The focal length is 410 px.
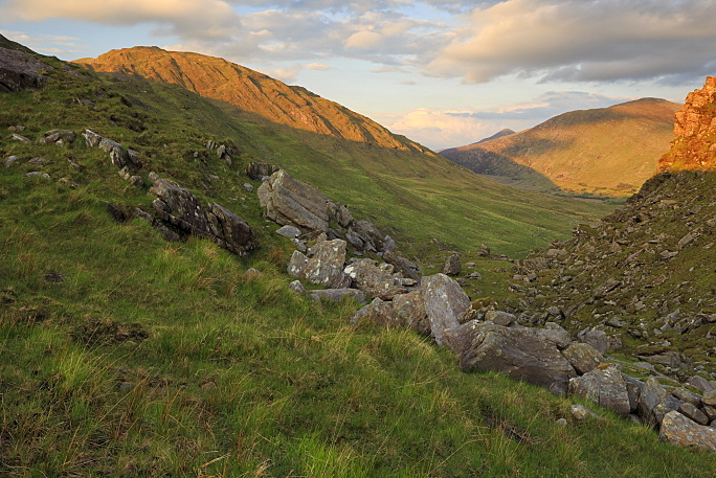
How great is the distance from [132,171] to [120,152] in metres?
1.10

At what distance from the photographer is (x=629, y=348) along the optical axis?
807 inches

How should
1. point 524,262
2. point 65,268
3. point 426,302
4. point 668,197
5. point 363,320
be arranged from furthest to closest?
point 524,262
point 668,197
point 426,302
point 363,320
point 65,268

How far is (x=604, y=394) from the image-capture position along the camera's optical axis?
10600mm

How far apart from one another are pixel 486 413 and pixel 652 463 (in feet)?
9.45

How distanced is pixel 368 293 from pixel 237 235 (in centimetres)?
617

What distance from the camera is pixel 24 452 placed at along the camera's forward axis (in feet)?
11.8

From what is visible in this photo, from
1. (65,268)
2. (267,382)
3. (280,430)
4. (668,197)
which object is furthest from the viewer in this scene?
(668,197)

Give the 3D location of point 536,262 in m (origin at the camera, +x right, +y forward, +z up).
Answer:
(17.95, 43.45, -2.27)

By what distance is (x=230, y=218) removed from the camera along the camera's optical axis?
56.0ft

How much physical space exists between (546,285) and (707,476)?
2919 centimetres

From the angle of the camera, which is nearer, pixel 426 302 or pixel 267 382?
pixel 267 382

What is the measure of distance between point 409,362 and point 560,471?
139 inches

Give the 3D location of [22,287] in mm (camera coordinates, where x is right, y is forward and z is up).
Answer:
(-6434, 7430, -918)

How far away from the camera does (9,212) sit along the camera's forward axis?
435 inches

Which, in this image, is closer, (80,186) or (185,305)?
(185,305)

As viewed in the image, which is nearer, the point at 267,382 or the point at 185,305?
the point at 267,382

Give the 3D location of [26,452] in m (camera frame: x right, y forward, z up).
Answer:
(-3.03, 3.60, -1.95)

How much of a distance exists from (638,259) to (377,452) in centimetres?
3125

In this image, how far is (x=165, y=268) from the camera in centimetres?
1104

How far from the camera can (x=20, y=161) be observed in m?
14.4

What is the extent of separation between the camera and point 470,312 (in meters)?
13.3

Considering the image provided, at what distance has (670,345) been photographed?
19359mm
